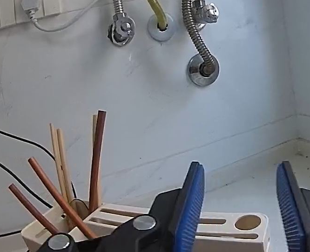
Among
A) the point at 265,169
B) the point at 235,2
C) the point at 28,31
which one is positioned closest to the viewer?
the point at 28,31

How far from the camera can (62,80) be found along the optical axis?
1.602 ft

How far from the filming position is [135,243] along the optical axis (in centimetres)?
7.7

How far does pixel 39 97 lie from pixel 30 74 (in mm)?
43

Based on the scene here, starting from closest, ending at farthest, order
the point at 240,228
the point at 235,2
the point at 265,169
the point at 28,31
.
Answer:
the point at 240,228
the point at 28,31
the point at 235,2
the point at 265,169

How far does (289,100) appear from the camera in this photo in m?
0.605

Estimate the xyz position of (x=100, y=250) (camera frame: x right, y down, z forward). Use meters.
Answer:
(-0.019, 0.038, 0.082)

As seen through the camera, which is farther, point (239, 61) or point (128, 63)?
point (239, 61)

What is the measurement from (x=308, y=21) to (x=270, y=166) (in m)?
0.335

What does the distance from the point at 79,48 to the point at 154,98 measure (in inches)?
6.50

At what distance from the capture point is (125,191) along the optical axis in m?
0.552

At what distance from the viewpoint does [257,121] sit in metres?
0.593

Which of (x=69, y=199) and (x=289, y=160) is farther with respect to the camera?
(x=289, y=160)

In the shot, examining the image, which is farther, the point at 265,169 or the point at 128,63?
the point at 265,169

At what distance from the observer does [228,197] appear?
53.8 cm

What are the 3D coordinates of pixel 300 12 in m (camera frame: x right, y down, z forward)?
(0.294, -0.239, 0.507)

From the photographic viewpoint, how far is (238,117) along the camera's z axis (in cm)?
58.1

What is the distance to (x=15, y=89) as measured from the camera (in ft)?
1.544

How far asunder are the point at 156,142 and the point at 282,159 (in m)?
0.301

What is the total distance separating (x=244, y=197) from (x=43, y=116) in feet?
1.323

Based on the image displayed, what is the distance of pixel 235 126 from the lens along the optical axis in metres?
0.583

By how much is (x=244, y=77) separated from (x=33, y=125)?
0.430m

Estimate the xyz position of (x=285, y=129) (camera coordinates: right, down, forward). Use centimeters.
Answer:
(29.9, 1.2, 61.5)
